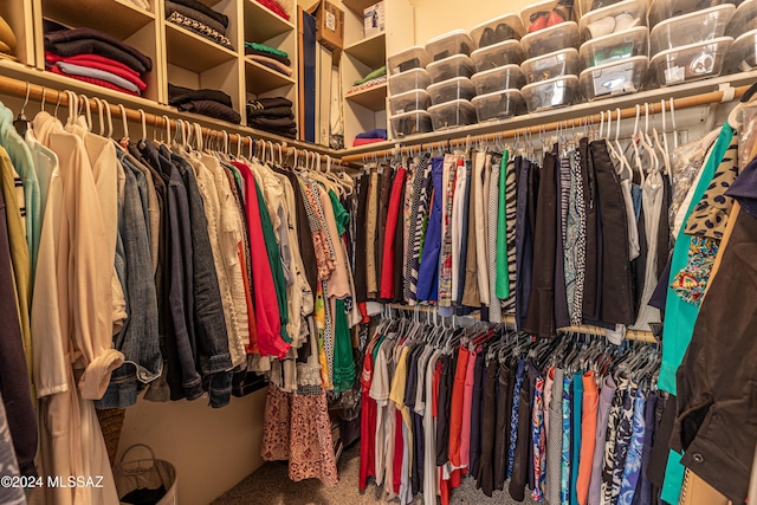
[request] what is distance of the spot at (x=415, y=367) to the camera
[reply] About 1377 mm.
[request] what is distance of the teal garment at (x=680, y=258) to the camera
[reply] About 776 mm.
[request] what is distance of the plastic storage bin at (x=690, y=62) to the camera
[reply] About 1017 mm.
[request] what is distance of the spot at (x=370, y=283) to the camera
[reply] About 1384 mm.
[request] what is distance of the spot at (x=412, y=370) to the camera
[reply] About 1377 mm.
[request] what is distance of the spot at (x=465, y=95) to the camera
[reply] About 1352 mm.
